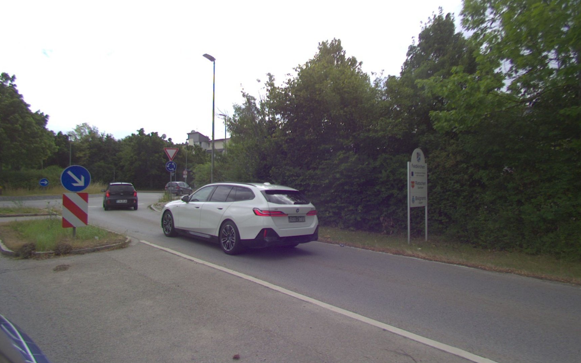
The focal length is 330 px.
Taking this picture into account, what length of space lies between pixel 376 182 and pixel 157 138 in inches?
1833

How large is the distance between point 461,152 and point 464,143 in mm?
650

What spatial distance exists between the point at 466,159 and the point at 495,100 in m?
2.33

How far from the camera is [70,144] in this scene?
54.8 meters

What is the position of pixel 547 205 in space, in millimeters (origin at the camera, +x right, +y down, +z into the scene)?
(5743, 517, 7545)

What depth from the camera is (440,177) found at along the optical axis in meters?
9.92

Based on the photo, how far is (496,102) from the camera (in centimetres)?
767

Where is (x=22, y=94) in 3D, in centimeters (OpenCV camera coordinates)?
(-2142, -676, 2649)

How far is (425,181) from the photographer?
31.8 ft

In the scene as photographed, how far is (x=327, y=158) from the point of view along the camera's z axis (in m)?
11.9

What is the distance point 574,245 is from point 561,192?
1136mm

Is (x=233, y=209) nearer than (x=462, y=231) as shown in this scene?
Yes

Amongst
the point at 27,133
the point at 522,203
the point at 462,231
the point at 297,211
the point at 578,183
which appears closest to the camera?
the point at 297,211

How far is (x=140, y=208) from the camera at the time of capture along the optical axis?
17970 mm

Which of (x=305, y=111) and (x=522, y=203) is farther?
(x=305, y=111)

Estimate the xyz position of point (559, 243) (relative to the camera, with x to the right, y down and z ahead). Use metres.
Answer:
(5.96, 1.33, 7.49)

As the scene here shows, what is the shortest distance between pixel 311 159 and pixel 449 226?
5.41 meters

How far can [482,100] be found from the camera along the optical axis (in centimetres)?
762

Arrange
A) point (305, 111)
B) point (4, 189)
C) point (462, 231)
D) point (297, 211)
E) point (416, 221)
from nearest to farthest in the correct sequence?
point (297, 211)
point (462, 231)
point (416, 221)
point (305, 111)
point (4, 189)

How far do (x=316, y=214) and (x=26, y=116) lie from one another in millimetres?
29473

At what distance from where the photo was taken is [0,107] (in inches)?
968

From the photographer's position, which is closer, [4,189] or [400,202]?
[400,202]

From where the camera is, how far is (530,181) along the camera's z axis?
8.34m
